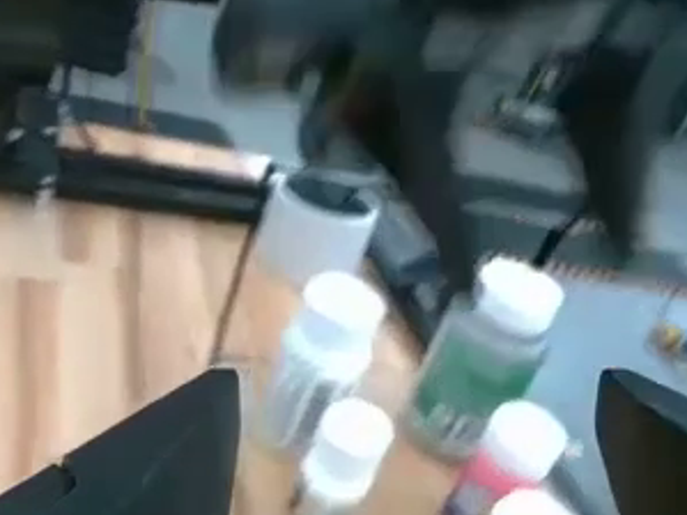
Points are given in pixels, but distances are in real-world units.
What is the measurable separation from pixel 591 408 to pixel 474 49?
217.5 cm

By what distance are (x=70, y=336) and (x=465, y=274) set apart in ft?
1.21

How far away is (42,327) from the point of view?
1.670 ft

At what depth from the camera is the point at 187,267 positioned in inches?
24.97

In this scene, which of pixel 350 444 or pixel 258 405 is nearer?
pixel 350 444

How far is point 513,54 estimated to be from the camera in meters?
0.23

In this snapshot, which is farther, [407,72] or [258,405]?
[258,405]

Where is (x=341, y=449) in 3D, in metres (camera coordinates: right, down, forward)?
(-0.001, 0.090, 0.346)

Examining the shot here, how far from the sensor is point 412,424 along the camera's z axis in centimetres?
45.9

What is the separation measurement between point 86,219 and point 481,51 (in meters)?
0.50

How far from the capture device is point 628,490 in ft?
0.31

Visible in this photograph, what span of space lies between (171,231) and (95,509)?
631 mm

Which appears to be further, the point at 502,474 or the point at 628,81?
the point at 502,474

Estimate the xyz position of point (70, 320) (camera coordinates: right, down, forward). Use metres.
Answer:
(-0.193, 0.045, 0.526)

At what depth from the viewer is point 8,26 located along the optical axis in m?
0.56

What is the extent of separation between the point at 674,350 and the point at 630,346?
8.24 inches

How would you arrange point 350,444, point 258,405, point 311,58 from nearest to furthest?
point 311,58, point 350,444, point 258,405

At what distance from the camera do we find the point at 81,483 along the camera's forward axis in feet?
0.23

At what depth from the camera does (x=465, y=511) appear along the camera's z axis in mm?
385

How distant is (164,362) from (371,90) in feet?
1.17

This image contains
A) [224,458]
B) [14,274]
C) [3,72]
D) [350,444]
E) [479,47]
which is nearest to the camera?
[224,458]

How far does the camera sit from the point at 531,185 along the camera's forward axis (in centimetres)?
363.4

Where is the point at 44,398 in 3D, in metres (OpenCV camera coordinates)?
(-0.182, 0.086, 0.453)
